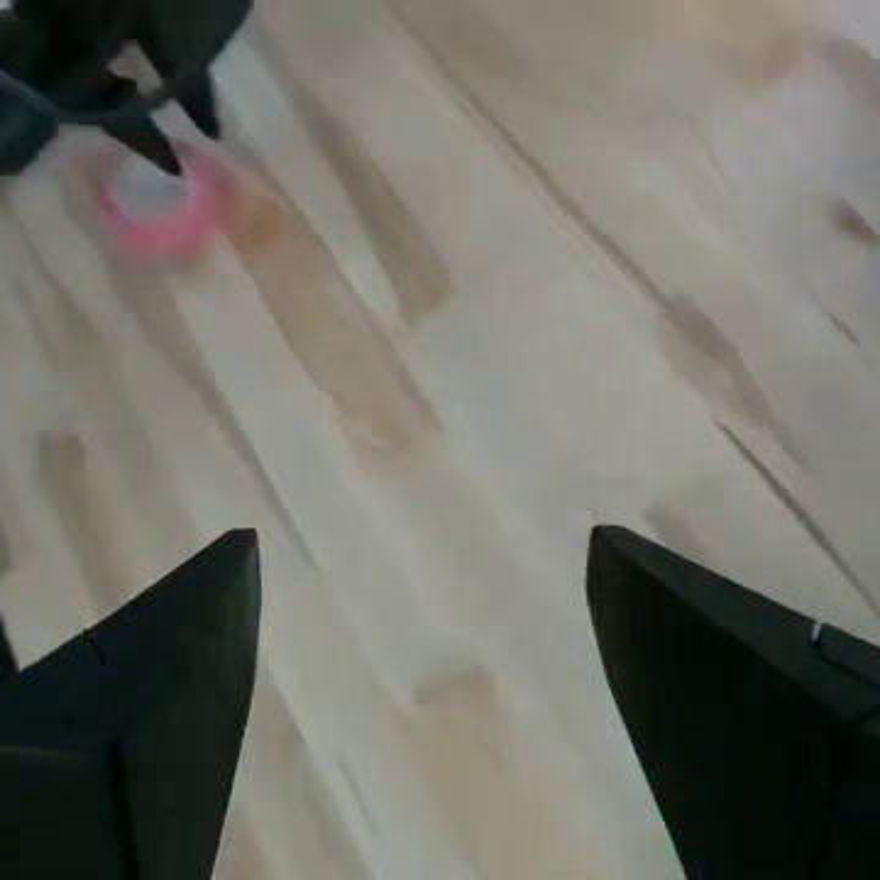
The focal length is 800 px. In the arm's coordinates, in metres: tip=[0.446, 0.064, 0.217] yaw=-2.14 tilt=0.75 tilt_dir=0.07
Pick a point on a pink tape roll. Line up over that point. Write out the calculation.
Pink tape roll: pixel (162, 235)
Spot straight below the gripper: (681, 598)
Gap right in the picture ≈ -0.257 m
Gap up in the picture ≈ 0.201 m
Picture right, in the arm's axes = (cos(yaw), sin(yaw)) = (cos(-2.14), sin(-2.14)) = (-0.539, -0.842)
Picture up, in the arm's axes = (-sin(yaw), cos(yaw)) = (0.842, -0.539)
Move = gap right × picture right + gap up × picture up = -0.257 × (-0.539, -0.842) + 0.201 × (0.842, -0.539) = (0.308, 0.108) m
Goal = tip + move = (0.446, 0.064) + (0.308, 0.108) = (0.754, 0.172) m
Distance to move = √(0.308² + 0.108²) = 0.326 m
Lined up to begin with (within 0.02 m)? 0.326 ≥ 0.02, so no
